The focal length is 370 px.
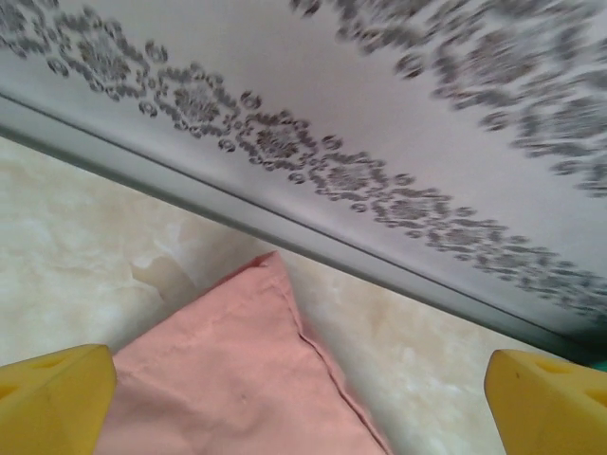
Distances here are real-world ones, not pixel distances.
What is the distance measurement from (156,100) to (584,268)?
14.46 inches

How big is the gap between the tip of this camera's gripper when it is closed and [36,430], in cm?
5.5

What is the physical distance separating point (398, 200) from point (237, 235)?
13.2 centimetres

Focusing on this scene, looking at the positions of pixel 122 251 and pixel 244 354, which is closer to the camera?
pixel 244 354

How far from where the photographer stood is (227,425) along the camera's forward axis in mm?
235

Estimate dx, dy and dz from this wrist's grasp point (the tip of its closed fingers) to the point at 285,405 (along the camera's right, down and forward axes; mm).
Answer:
(-8, 80, 149)

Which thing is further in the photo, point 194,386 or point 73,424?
point 194,386

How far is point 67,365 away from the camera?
78mm

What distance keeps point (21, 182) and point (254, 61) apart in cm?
18.3

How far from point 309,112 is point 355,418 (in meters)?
0.199

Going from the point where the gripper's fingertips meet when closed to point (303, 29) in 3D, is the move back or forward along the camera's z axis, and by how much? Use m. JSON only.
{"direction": "forward", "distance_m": 0.085}

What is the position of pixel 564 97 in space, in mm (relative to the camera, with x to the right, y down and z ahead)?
(130, -65, 178)

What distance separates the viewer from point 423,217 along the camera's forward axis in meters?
0.304

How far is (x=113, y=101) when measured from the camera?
0.849 feet

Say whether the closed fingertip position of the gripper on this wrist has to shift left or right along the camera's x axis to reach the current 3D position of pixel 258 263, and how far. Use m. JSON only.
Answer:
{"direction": "left", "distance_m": 0.026}

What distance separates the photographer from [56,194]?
25.9 cm

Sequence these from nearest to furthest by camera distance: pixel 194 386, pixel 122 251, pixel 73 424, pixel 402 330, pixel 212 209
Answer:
pixel 73 424 < pixel 194 386 < pixel 122 251 < pixel 212 209 < pixel 402 330

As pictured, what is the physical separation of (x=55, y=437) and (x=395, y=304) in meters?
0.314

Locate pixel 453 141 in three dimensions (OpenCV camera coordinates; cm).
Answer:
(9.3, -5.3, 22.1)

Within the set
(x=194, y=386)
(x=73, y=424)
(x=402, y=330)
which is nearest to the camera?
(x=73, y=424)

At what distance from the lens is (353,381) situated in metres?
0.313

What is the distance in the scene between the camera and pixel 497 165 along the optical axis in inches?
9.09

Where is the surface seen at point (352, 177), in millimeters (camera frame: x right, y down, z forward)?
(41, -39, 277)

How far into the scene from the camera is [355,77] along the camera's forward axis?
0.196m

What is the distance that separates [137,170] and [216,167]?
0.061 metres

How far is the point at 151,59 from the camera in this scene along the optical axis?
0.217 m

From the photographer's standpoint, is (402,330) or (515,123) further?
(402,330)
